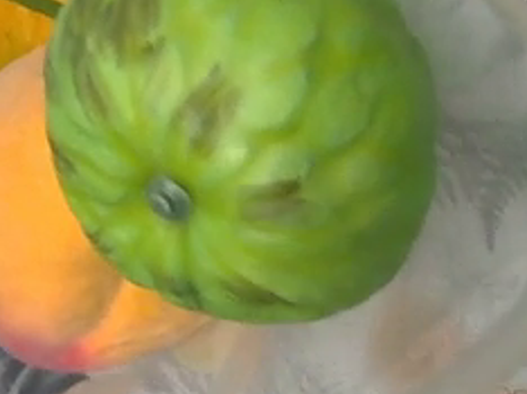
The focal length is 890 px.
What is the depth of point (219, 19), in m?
0.131
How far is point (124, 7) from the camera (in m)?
0.135
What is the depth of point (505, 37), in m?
0.224
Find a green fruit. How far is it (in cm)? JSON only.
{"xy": [242, 86], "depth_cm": 13.1}
